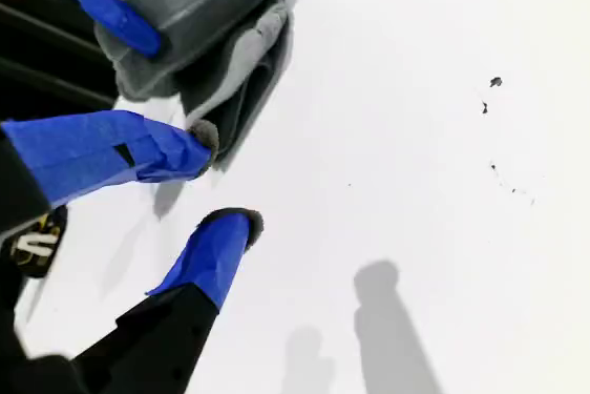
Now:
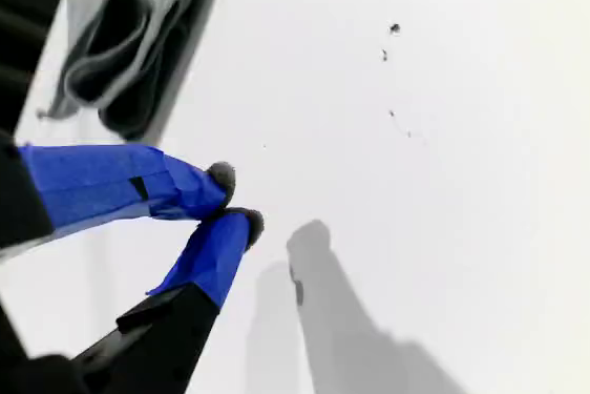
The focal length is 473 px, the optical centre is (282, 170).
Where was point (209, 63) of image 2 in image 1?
[289, 100]
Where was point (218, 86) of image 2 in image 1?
[297, 123]
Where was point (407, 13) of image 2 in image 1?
[512, 66]
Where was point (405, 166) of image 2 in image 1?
[506, 224]
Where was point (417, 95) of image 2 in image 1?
[521, 150]
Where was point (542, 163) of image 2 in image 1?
out of view
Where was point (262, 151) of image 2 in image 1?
[342, 192]
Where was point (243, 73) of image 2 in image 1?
[324, 112]
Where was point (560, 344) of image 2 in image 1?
out of view
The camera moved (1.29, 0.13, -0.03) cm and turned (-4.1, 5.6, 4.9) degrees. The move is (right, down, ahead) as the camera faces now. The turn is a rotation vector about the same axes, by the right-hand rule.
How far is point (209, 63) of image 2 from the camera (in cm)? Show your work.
Same point in image 1: (289, 100)
Lens distortion: small
Corrected for the turn = (289, 100) rotated by (4.1, -5.6, -4.9) degrees = (235, 66)
Disparity in x = 235 - 209 = 26 px
Pixels from centre = 235 - 282 = -47 px
Depth = (focal length * move right - pixels from centre * move ahead) / disparity = (473 * 1.29 - (-47) * (-0.03)) / 26 = (610.17 - 1.41) / 26 = 608.76 / 26 = 23.4 cm
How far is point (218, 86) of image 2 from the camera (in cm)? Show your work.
Same point in image 1: (297, 123)
Lens distortion: small
Corrected for the turn = (297, 123) rotated by (4.1, -5.6, -4.9) degrees = (245, 89)
Disparity in x = 245 - 218 = 27 px
Pixels from centre = 245 - 282 = -37 px
Depth = (focal length * move right - pixels from centre * move ahead) / disparity = (473 * 1.29 - (-37) * (-0.03)) / 27 = (610.17 - 1.11) / 27 = 609.06 / 27 = 22.6 cm
